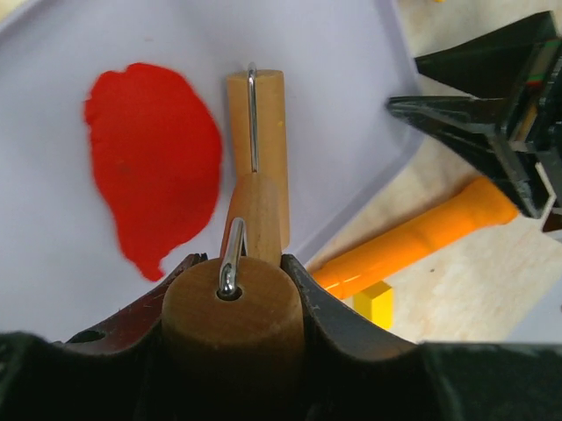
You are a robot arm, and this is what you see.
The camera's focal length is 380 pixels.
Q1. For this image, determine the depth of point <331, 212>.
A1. about 11.5 inches

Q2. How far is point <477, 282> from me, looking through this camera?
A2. about 18.9 inches

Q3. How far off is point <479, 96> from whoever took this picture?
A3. about 10.7 inches

